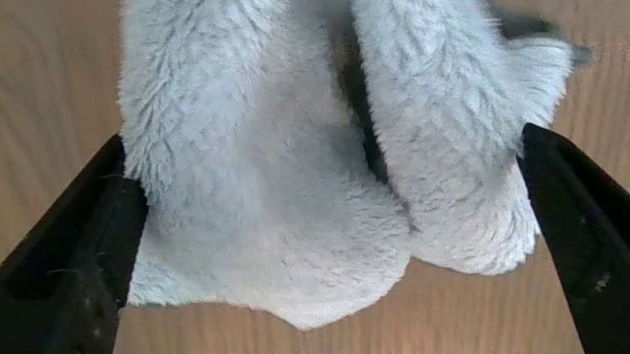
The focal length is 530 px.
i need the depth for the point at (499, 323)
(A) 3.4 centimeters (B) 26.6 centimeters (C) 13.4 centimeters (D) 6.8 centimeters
B
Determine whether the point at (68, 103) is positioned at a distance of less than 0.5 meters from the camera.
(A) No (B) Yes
B
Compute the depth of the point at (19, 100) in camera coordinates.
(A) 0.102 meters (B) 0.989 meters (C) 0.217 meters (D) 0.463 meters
C
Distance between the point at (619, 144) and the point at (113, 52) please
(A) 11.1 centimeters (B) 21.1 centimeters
B
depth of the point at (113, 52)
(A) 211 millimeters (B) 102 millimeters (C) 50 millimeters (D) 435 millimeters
A
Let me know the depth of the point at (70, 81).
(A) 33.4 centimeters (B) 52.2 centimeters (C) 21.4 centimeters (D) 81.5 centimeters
C
